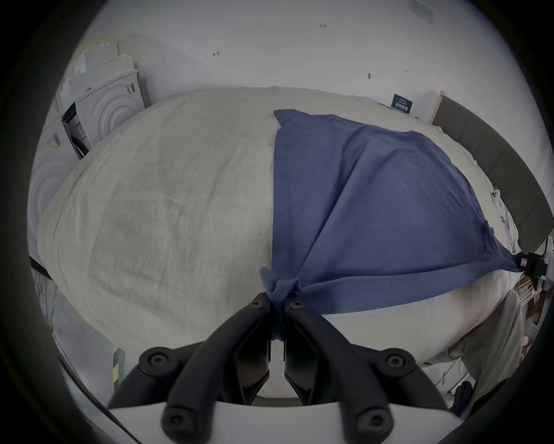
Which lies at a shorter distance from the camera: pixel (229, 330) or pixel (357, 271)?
pixel (229, 330)
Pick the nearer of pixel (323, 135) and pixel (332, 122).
pixel (323, 135)
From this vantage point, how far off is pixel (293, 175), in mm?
222
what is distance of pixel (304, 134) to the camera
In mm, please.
289
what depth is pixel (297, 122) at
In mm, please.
329
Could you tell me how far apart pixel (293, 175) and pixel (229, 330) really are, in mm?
201
